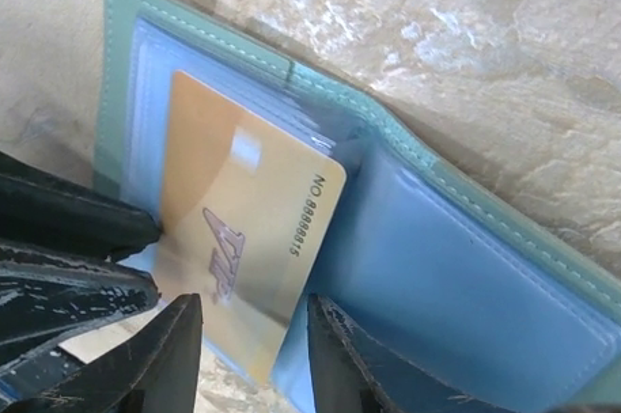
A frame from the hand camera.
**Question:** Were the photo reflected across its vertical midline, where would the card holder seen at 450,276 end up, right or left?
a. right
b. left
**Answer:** b

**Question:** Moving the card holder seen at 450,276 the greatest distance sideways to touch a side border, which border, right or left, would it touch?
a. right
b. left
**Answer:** b

